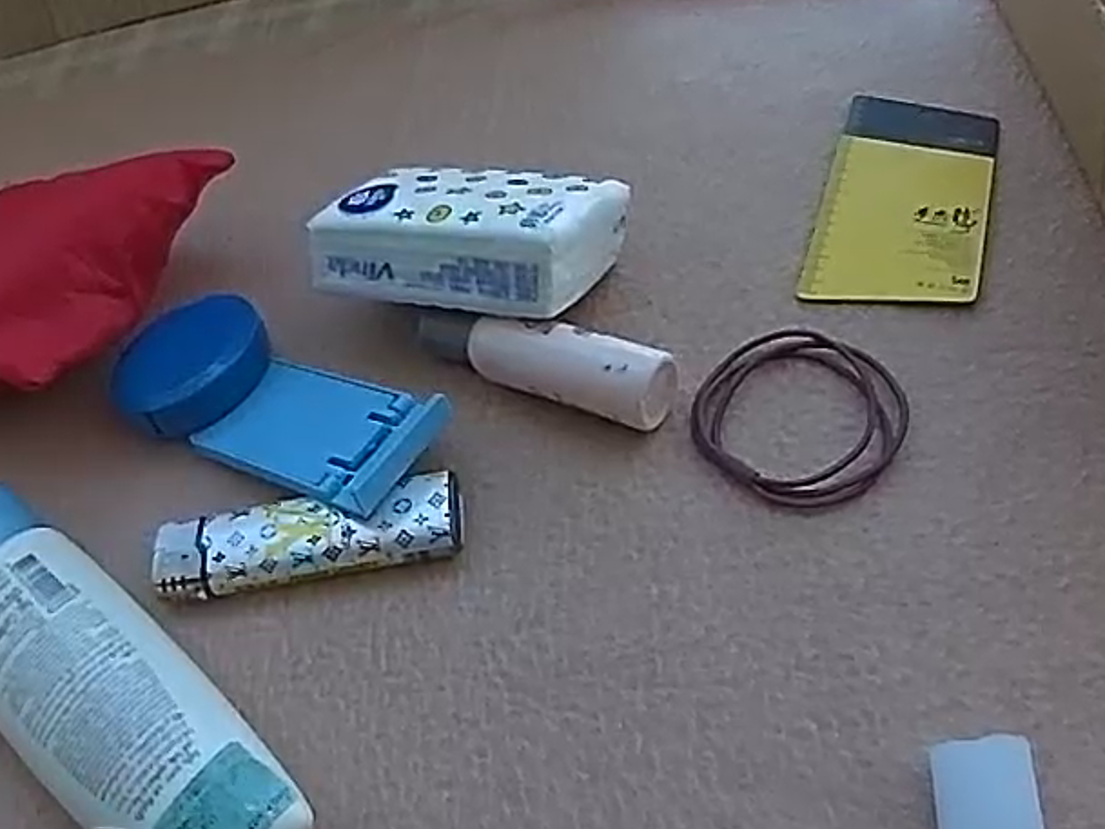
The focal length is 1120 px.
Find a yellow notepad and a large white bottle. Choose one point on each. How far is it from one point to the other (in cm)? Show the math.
Yellow notepad: pixel (906, 198), depth ≈ 32.4 cm
Large white bottle: pixel (89, 690), depth ≈ 22.9 cm
Difference in the image plane ≈ 24.5 cm
Depth difference = 32.4 − 22.9 = 9.5 cm
Total distance = √(difference in the image plane² + depth difference²) = √(24.5² + 9.5²) = 26.3 cm
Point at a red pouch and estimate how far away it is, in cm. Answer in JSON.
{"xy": [49, 273], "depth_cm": 29.2}
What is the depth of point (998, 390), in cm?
28.2
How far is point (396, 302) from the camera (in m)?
0.296
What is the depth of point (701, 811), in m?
0.228
